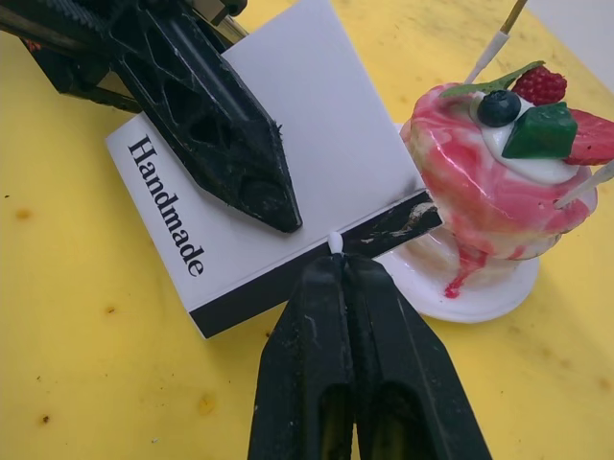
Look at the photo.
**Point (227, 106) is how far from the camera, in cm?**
10.2 centimeters

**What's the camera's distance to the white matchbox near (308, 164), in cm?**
10.8 centimeters

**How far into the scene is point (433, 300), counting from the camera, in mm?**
170 millimeters

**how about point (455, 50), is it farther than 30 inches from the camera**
no

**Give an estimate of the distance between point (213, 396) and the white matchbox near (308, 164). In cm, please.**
9.4 centimeters

